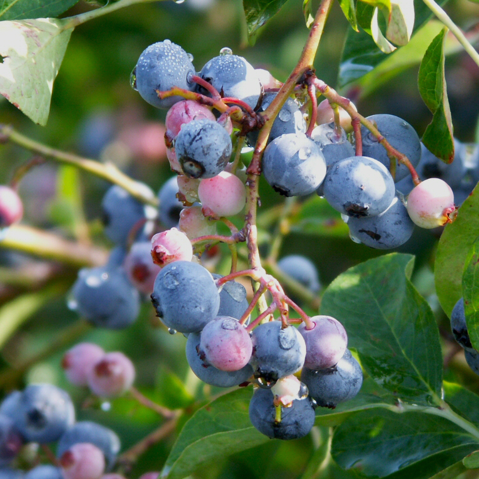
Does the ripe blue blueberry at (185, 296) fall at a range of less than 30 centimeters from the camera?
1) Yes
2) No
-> 1) Yes
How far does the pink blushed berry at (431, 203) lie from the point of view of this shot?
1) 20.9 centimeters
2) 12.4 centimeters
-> 1) 20.9 centimeters
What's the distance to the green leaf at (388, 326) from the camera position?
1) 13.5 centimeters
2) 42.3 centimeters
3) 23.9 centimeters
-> 3) 23.9 centimeters
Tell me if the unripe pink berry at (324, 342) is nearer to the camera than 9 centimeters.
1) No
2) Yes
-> 1) No
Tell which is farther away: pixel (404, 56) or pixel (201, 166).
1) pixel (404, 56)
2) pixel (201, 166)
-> 1) pixel (404, 56)
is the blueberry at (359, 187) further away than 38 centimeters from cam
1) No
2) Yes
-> 1) No
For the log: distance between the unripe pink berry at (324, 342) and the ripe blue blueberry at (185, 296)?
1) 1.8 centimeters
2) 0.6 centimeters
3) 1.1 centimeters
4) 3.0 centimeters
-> 4) 3.0 centimeters
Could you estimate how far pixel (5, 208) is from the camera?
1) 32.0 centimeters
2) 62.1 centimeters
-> 1) 32.0 centimeters
